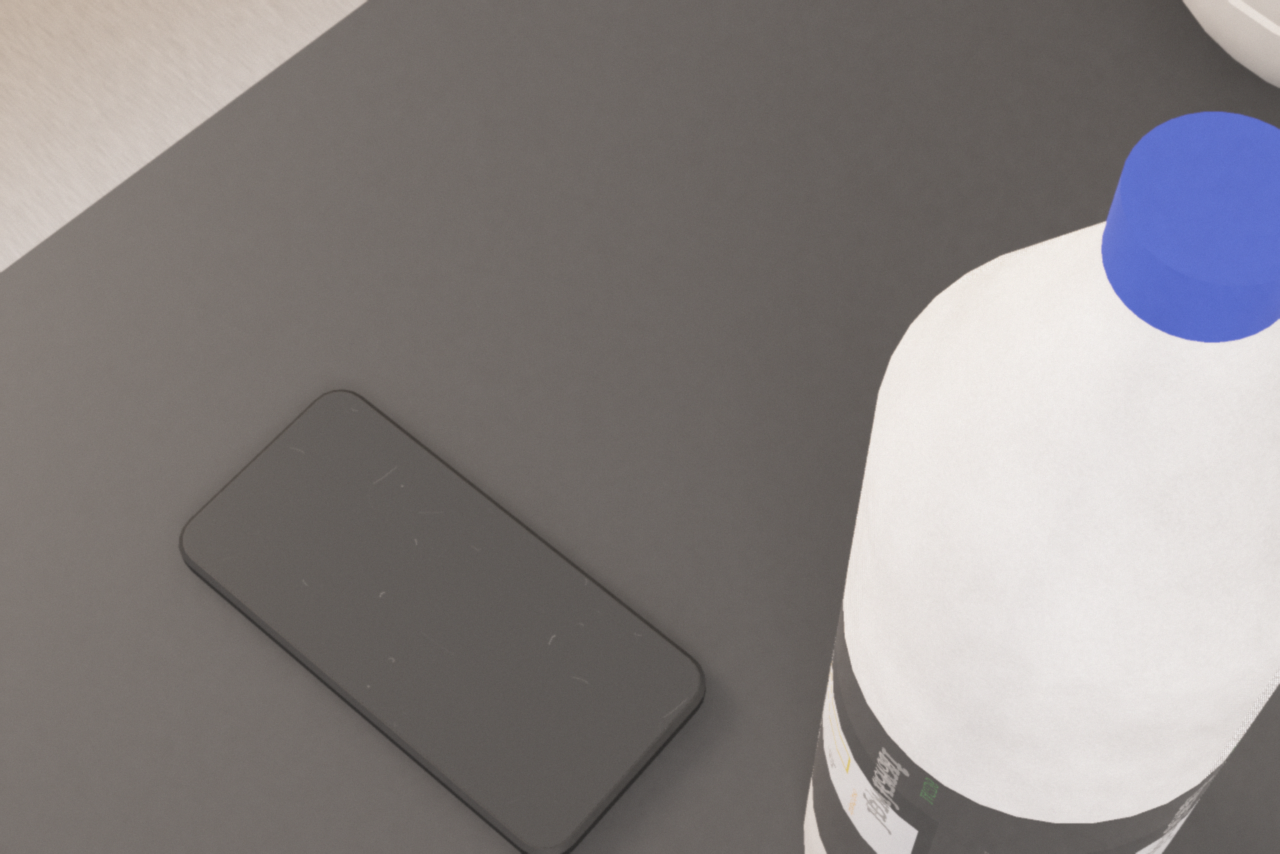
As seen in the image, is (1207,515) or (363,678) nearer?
(1207,515)

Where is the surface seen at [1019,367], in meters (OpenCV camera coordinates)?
(0.061, -0.010, 0.343)

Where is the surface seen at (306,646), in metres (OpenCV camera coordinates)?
(-0.094, 0.062, 0.603)

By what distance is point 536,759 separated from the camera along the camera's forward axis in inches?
23.08

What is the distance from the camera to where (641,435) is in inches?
25.26

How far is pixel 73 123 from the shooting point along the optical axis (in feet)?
4.819

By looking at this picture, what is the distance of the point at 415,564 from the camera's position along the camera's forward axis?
24.17 inches

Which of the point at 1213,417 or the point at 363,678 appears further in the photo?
the point at 363,678

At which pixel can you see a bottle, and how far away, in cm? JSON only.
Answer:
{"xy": [1070, 529], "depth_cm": 34.3}

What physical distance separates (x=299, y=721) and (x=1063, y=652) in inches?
11.79

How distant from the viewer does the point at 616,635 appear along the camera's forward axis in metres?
0.603

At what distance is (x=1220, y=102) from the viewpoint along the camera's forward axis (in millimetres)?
695

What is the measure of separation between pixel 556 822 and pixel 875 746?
0.507ft

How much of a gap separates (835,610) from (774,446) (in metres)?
0.055

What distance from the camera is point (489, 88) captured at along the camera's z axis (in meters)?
0.702

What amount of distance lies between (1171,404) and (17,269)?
0.446m

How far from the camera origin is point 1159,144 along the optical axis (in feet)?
1.023

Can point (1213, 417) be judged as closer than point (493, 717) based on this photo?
Yes
